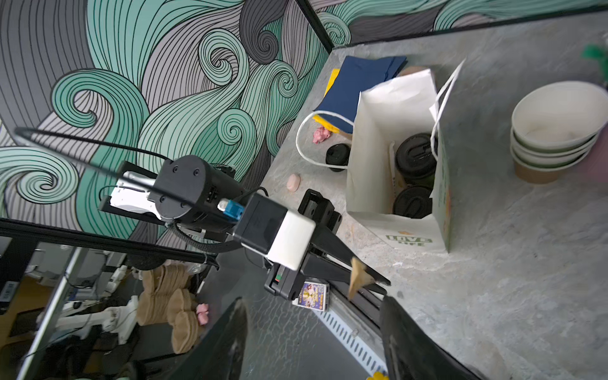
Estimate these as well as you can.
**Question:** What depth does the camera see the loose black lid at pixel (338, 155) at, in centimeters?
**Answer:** Around 67.6 cm

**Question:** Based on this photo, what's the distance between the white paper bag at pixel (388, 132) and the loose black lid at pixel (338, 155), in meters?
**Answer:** Around 0.242 m

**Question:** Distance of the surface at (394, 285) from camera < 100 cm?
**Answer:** Yes

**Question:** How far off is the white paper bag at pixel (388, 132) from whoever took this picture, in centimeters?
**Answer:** Around 44.7 cm

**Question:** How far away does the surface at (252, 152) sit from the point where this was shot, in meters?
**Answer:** Around 0.902 m

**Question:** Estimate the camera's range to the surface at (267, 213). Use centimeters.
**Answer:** Around 13.2 cm

